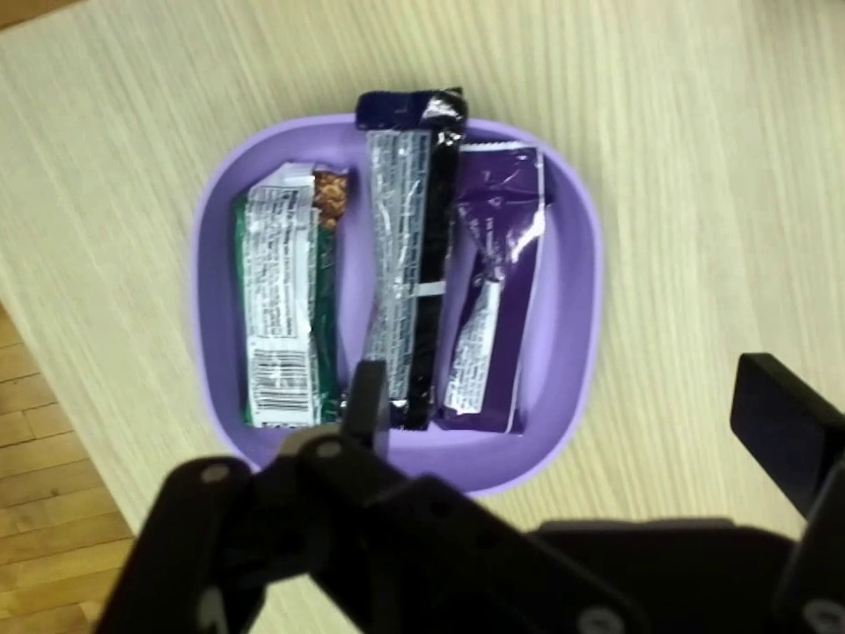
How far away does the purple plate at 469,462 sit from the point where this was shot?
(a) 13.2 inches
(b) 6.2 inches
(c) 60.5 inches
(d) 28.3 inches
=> (a) 13.2 inches
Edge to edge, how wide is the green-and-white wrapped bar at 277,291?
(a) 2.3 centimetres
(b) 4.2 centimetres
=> (b) 4.2 centimetres
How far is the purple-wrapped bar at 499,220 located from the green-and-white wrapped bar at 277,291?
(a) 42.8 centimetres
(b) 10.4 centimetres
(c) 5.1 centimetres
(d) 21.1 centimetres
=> (b) 10.4 centimetres
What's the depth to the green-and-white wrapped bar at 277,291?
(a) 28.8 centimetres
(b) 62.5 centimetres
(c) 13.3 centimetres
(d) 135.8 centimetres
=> (a) 28.8 centimetres
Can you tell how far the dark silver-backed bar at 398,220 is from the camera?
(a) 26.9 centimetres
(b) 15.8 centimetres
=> (a) 26.9 centimetres
